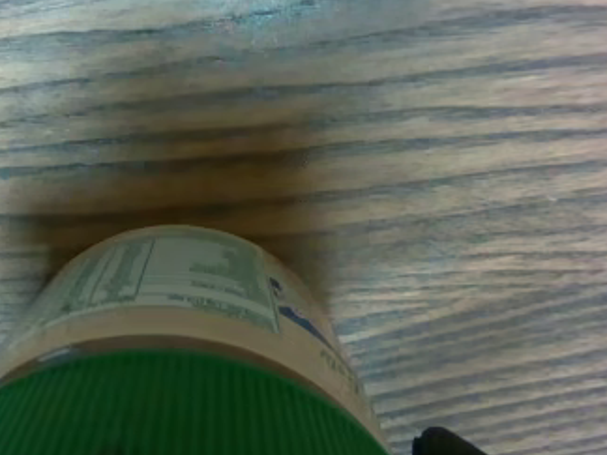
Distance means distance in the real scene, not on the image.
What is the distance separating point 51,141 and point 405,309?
8.3cm

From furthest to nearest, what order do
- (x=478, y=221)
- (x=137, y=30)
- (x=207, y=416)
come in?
(x=478, y=221) > (x=137, y=30) > (x=207, y=416)

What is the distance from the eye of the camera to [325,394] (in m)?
0.08

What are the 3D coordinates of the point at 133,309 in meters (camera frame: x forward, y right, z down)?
(0.080, -0.023, 0.011)

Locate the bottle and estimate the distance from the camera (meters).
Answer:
(173, 300), 0.084 meters

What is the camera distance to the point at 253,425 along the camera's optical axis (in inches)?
2.54

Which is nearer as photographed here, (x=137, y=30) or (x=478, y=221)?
(x=137, y=30)

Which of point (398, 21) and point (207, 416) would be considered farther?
point (398, 21)

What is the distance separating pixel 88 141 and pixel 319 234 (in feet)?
0.17

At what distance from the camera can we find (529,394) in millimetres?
147

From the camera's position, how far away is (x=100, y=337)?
0.07 m

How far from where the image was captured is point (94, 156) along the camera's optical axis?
11.9 cm

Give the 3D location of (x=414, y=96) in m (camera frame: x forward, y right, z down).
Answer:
(0.127, 0.021, -0.026)

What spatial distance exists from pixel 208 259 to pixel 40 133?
45mm

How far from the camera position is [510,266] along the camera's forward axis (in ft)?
0.46

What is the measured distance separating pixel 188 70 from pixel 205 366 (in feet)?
0.22

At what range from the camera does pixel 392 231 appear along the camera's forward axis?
133 millimetres

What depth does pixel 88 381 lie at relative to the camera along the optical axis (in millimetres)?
65
